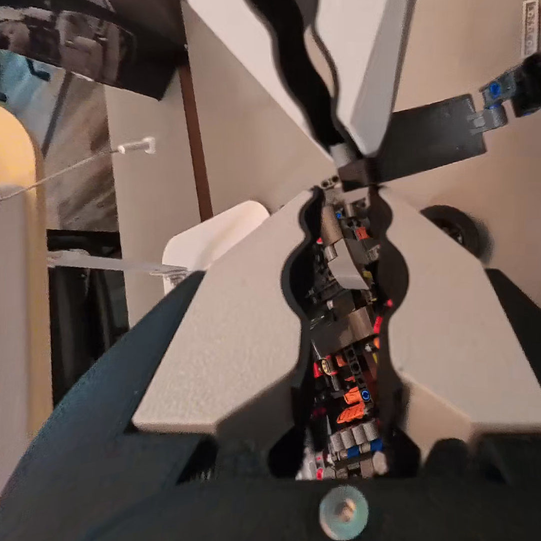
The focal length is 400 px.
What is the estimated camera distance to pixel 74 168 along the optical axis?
8.303ft

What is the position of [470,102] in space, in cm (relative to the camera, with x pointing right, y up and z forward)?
(7.6, 6.4, 13.5)

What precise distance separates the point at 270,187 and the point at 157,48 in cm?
20.2

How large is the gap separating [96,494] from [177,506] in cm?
1.4

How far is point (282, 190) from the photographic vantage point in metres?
0.330

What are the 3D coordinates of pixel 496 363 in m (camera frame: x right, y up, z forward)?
(0.041, -0.016, 0.067)

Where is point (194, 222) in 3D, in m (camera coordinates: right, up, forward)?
(-0.069, 0.051, 0.419)

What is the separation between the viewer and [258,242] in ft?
0.349

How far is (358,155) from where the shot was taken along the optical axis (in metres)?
0.128

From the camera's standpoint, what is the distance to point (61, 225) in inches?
103.93

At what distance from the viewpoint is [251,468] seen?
61 millimetres

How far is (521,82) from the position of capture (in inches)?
4.28

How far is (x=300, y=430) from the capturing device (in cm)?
26.1

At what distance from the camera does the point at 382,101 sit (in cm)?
10.6
